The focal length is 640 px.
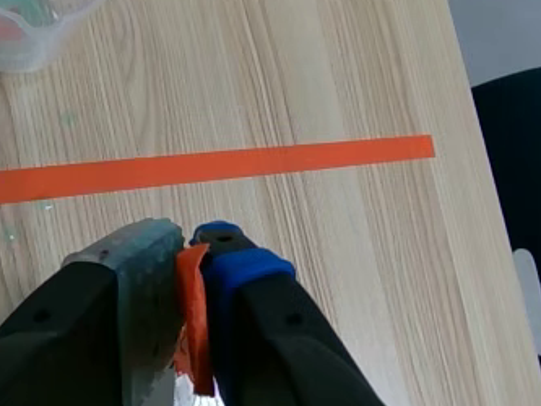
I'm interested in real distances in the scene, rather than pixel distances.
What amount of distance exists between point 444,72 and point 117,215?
1.096 ft

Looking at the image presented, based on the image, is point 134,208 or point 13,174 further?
point 134,208

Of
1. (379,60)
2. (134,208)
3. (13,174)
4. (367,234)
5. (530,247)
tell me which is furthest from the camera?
(530,247)

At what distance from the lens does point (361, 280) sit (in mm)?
489

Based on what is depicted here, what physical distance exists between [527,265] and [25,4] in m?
0.519

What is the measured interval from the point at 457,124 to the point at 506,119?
0.079 m

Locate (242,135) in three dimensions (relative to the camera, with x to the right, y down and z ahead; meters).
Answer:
(-0.020, -0.048, 0.463)

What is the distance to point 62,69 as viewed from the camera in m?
0.407

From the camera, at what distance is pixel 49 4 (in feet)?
1.348

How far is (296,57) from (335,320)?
0.205m

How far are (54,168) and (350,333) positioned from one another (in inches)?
9.52

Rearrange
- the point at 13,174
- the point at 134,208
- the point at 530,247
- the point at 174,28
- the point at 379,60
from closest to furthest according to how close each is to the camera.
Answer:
1. the point at 13,174
2. the point at 134,208
3. the point at 174,28
4. the point at 379,60
5. the point at 530,247

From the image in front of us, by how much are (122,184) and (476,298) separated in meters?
0.318

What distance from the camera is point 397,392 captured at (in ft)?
1.590

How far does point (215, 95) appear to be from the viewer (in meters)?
0.459

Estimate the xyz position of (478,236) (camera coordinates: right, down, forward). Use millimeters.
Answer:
(182, 30, 561)

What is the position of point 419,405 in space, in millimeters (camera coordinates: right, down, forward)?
(116, 158, 493)

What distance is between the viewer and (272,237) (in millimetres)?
457

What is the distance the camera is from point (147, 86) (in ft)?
1.421

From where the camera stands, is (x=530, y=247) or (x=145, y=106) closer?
(x=145, y=106)

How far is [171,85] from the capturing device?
44.3cm

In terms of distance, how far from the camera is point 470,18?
1.161 m
